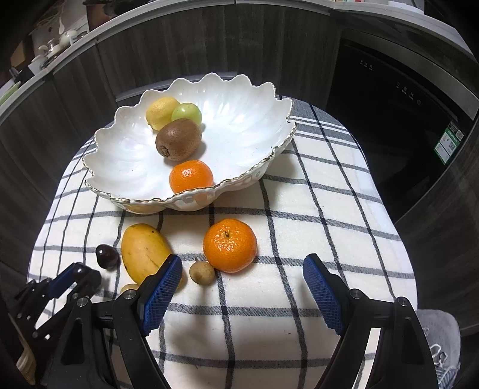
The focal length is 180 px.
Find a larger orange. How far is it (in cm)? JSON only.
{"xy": [230, 241], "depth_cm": 14.5}
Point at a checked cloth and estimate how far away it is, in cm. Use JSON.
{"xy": [255, 330], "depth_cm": 13.3}
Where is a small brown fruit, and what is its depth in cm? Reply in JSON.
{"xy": [178, 139], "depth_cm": 20.0}
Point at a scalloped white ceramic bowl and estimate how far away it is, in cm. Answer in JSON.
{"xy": [247, 124], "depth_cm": 26.4}
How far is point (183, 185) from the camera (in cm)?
17.2
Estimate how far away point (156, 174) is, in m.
0.225
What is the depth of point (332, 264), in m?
0.162
